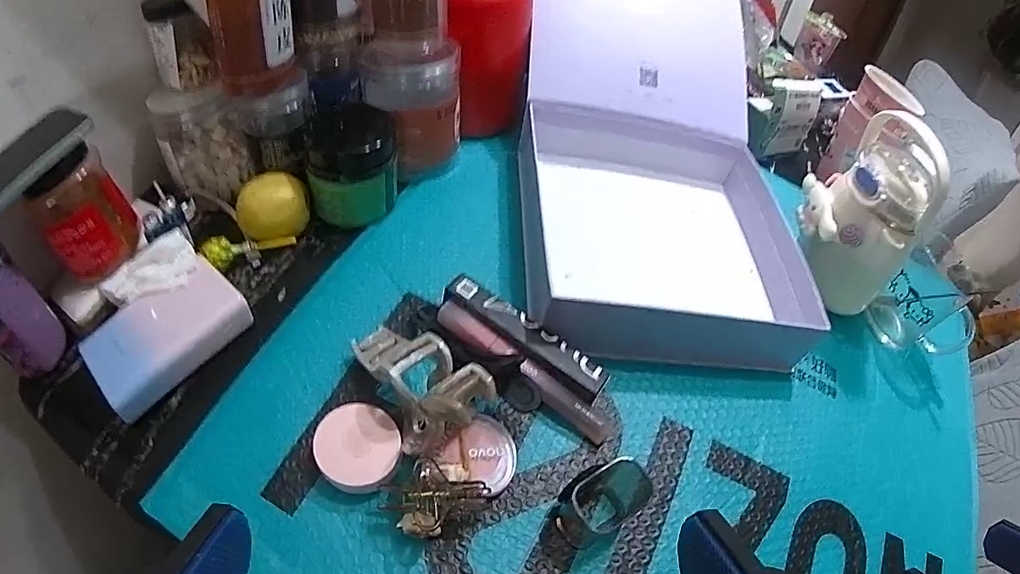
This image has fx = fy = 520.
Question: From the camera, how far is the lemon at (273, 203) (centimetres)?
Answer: 35.5 centimetres

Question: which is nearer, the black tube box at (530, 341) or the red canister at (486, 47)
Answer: the black tube box

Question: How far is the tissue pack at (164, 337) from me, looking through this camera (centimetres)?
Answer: 30.5 centimetres

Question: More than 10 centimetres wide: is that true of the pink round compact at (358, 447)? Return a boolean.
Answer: false

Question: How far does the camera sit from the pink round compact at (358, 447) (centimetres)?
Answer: 28.4 centimetres

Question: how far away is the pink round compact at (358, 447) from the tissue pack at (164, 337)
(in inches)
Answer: 6.0 inches

